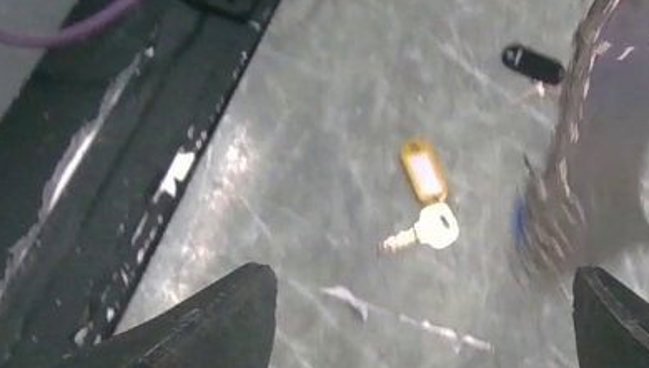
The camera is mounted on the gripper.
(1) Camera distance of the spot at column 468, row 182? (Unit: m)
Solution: 0.480 m.
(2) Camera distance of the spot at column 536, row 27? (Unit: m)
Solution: 0.528 m.
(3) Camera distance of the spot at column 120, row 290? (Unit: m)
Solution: 0.450 m.
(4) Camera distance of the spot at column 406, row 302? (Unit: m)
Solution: 0.449 m.
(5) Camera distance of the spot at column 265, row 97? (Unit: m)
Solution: 0.501 m.
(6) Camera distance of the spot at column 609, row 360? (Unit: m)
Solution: 0.111 m.
